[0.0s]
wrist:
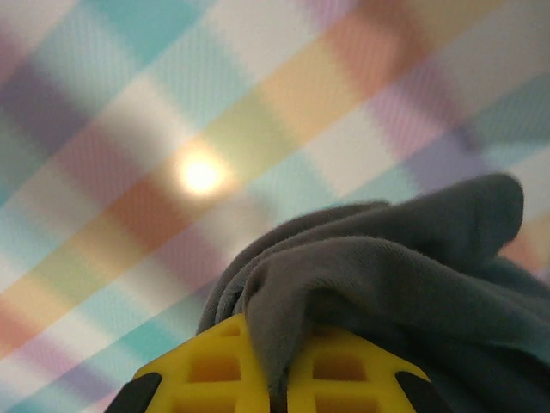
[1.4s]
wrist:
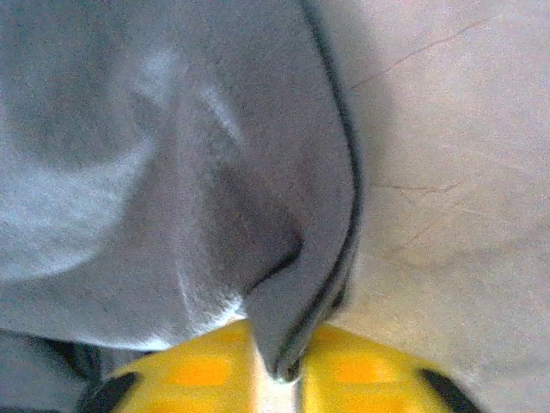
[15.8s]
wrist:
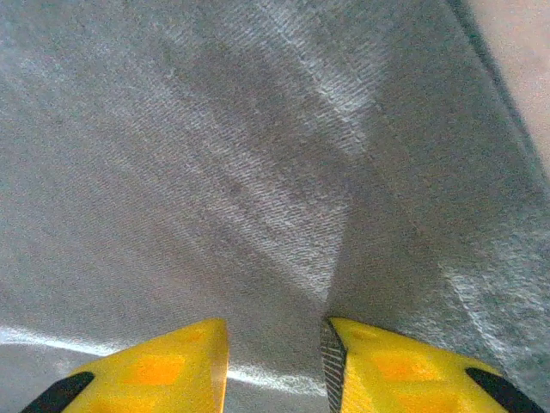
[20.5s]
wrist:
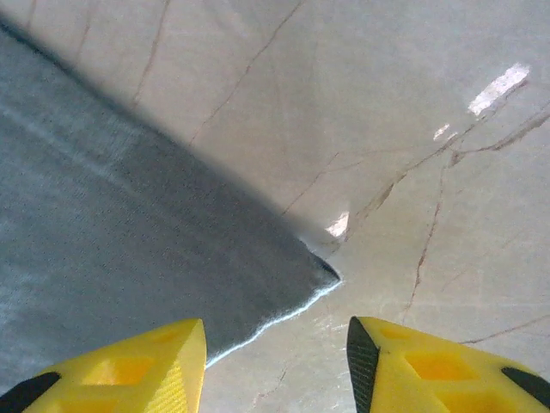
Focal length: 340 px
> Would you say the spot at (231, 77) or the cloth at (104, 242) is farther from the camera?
the cloth at (104, 242)
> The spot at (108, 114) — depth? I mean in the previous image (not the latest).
83 millimeters
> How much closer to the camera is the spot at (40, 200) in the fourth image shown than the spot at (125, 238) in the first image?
367 millimeters
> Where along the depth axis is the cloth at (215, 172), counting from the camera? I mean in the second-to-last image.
79 millimeters
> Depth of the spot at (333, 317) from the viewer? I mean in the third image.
87 millimeters
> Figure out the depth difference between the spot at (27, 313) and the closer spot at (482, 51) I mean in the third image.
110 millimeters
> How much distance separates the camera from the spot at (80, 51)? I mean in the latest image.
77 millimeters
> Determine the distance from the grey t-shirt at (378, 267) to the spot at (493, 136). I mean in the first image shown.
414 millimeters
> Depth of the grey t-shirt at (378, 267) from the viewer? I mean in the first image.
77 millimeters
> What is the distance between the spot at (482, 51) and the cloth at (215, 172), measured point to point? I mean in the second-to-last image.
56 millimeters
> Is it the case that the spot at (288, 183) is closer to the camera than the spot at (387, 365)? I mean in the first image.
no
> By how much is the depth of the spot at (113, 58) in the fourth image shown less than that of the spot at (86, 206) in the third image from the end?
48 millimeters
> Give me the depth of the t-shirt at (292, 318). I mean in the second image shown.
87 millimeters
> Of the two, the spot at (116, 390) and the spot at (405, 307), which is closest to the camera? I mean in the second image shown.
the spot at (116, 390)
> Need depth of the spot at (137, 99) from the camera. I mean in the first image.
388 millimeters
